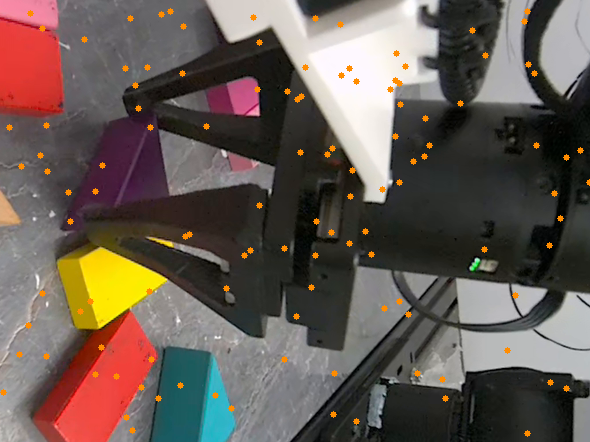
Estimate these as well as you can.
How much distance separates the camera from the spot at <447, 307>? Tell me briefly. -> The spot at <447, 307> sits about 76.8 centimeters away.
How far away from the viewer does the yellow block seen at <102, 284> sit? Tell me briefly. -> Estimated at 23.5 centimeters.
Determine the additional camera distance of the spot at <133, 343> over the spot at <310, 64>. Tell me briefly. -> The spot at <133, 343> is farther by 10.4 centimeters.
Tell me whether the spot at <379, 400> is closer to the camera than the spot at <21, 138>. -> no
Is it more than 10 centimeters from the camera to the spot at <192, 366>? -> yes
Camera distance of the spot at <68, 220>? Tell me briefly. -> Roughly 23.5 centimeters.
